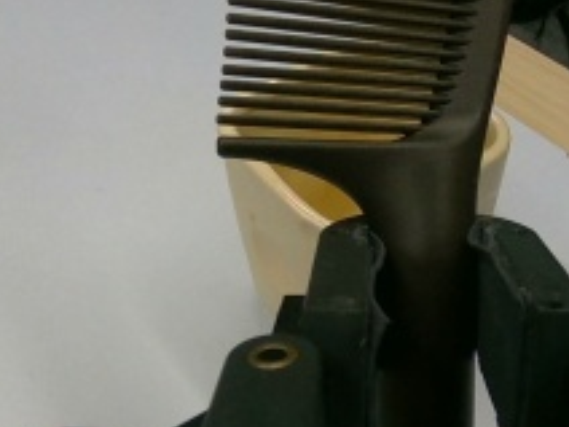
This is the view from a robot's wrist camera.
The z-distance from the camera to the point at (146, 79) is 16.1 inches.
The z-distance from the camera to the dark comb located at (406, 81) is 3.7 inches.
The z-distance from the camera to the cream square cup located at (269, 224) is 8.0 inches.
